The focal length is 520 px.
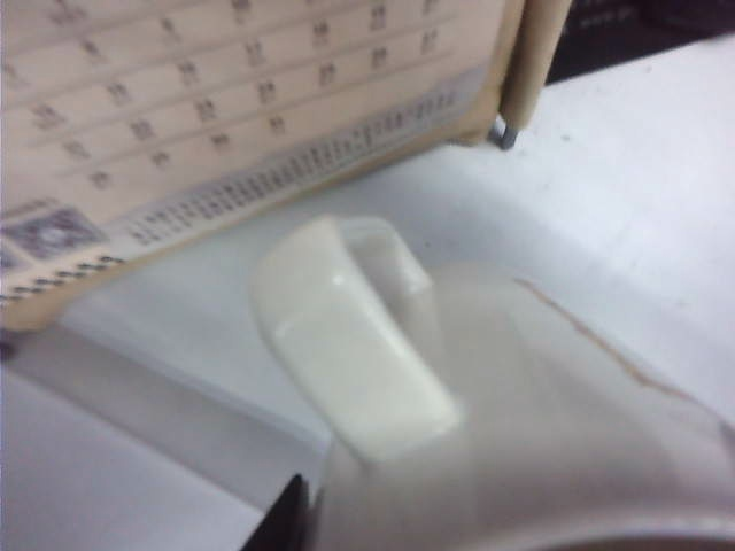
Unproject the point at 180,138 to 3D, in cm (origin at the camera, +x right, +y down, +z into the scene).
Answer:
(-4.5, -3.2, 12.0)

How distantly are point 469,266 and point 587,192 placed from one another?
55 mm

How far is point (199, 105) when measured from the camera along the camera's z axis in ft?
0.374

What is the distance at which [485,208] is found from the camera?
194 mm

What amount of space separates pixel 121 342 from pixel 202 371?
0.093 ft

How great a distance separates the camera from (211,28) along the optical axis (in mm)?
99

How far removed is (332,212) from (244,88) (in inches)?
2.97

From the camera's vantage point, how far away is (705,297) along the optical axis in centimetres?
20.3

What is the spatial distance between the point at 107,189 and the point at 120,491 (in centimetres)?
10.6

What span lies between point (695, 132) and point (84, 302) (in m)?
0.234

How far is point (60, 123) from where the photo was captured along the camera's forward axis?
0.105 metres

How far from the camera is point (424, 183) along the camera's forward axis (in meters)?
0.192

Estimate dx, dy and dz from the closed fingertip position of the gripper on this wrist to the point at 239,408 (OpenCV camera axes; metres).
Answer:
(-0.038, 0.007, 0.085)

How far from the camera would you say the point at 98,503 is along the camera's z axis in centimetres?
17.3

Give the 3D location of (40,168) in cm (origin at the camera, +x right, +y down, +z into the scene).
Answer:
(-7.2, -2.3, 11.3)

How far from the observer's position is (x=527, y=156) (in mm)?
197

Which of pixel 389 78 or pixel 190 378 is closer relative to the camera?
pixel 389 78

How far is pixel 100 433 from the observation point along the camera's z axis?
17.4 cm

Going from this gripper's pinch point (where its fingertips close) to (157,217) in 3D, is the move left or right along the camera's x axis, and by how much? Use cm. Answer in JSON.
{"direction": "left", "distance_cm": 5.0}

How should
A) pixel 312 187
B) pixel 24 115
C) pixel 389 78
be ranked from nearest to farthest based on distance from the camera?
pixel 24 115, pixel 389 78, pixel 312 187

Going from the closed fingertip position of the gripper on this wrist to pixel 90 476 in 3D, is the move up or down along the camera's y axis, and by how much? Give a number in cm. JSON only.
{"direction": "down", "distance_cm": 2.8}

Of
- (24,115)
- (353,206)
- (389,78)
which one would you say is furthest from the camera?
(353,206)

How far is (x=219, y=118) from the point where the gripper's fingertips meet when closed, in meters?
0.082

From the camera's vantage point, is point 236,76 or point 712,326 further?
point 712,326

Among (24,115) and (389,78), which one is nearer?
(24,115)

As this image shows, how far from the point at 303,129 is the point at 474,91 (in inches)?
2.07

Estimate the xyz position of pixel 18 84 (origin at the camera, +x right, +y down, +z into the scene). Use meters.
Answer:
(-0.065, -0.035, 0.094)
